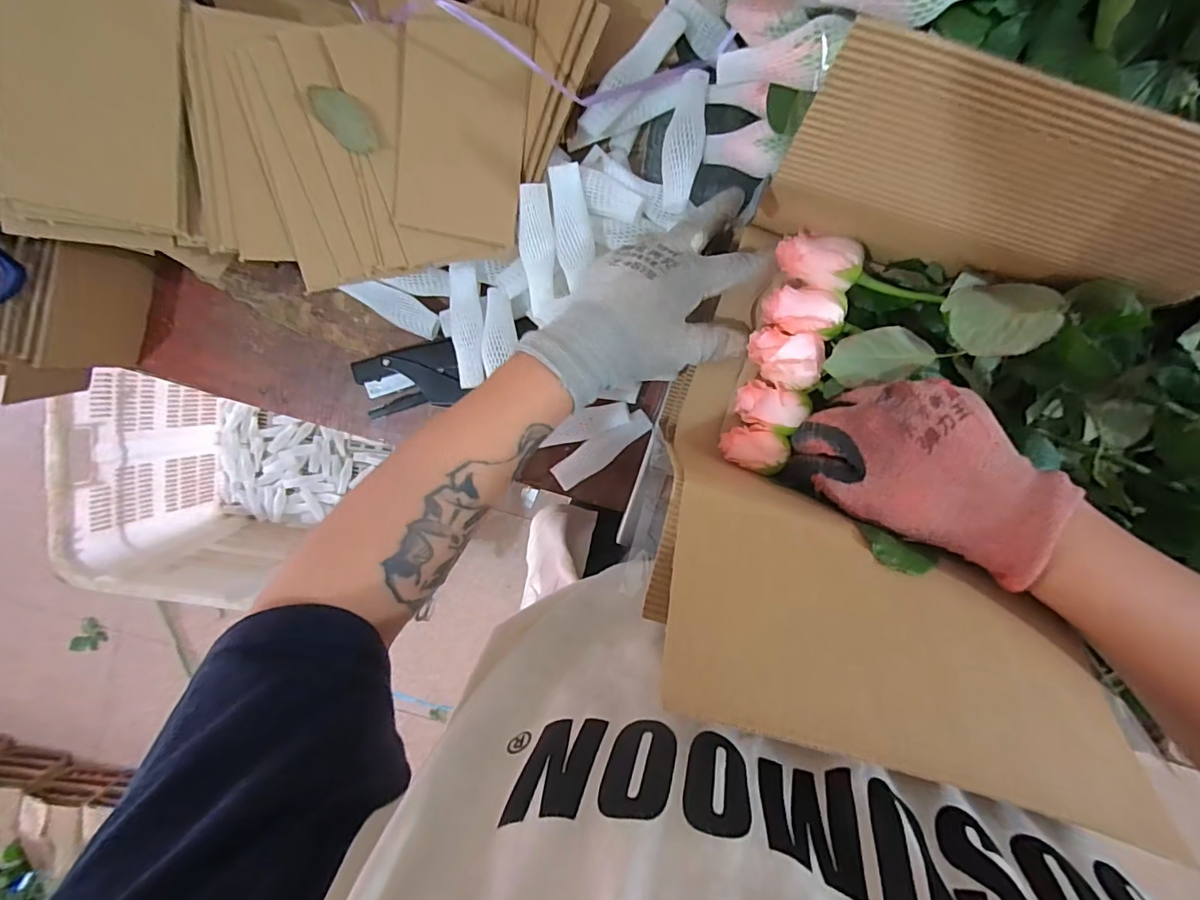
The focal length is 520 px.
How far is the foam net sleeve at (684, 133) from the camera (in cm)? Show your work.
Edges: (697, 69), (673, 214)
Real size ≈ 10.2 cm
Apparent size = √((697 - 673)² + (214 - 69)²) = 147 px
Depth = focal length · real size / apparent size = 520 · 10.2 / 147 = 36.1 cm
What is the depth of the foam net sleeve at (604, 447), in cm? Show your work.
Edges: (553, 477), (640, 409)
Real size ≈ 9.2 cm
Apparent size = √((640 - 553)² + (477 - 409)²) = 110 px
Depth = focal length · real size / apparent size = 520 · 9.2 / 110 = 43.5 cm
